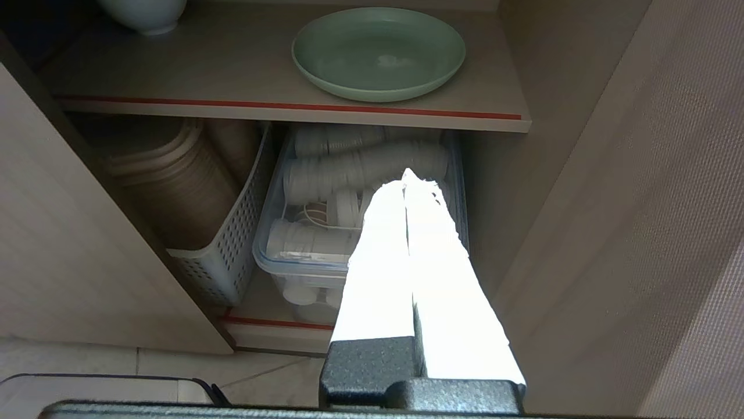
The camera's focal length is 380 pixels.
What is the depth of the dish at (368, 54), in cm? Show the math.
Actual size ≈ 19.8 cm
Edges: (292, 52), (464, 57)
Size in the image = √((464 − 292)² + (57 − 52)²) = 172 px
Depth = focal length × actual size ÷ size in the image = 380 × 19.8 ÷ 172 = 43.7 cm
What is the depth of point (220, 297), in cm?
66.7
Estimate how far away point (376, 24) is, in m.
0.50
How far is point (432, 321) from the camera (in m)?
0.07
